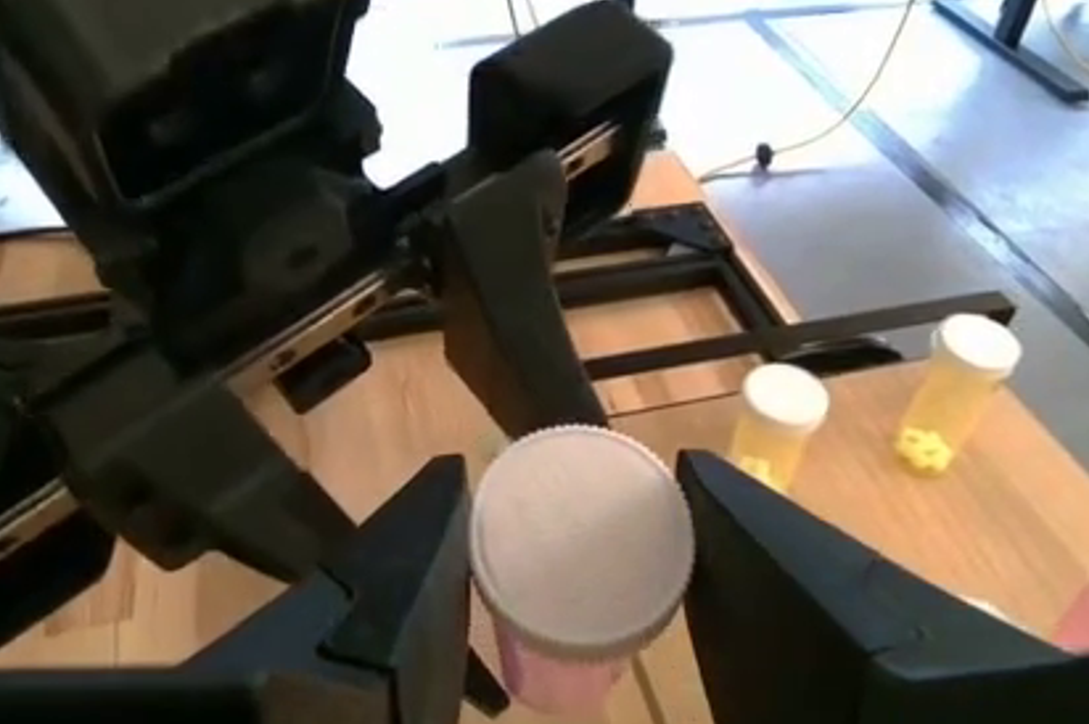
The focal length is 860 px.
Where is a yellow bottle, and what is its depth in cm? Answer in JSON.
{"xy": [976, 350], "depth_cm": 29.4}
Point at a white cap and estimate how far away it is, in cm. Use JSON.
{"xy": [577, 516], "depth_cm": 9.6}
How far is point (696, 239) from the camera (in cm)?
64.3
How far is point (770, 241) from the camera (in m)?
2.045
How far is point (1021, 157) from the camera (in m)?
2.361
